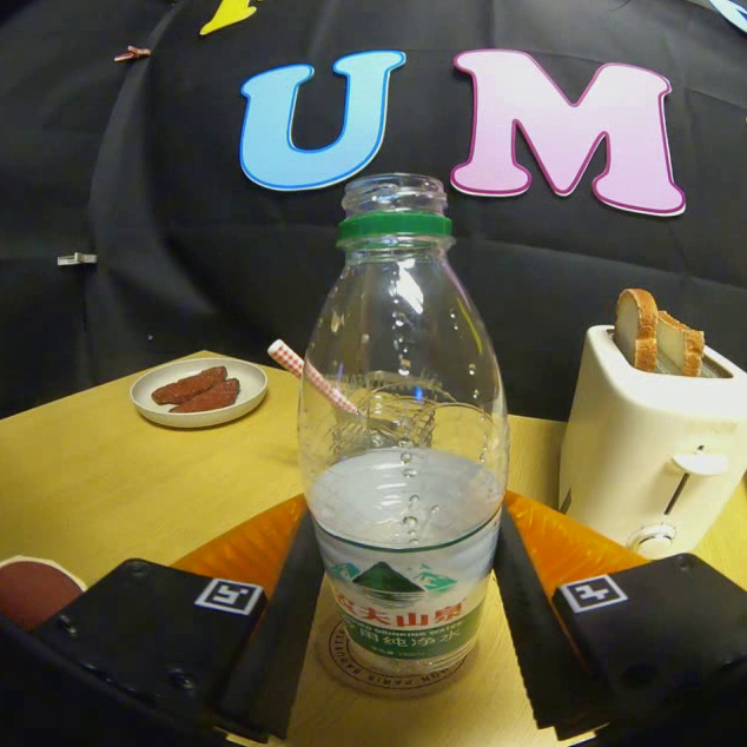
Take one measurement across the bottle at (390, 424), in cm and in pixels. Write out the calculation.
Actual span: about 5.7 cm
Endpoints: (298, 424), (507, 424)
Span in pixels = 507 - 298 = 209 px
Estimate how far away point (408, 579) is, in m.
0.088
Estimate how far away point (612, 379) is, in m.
0.202
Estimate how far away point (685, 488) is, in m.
0.164
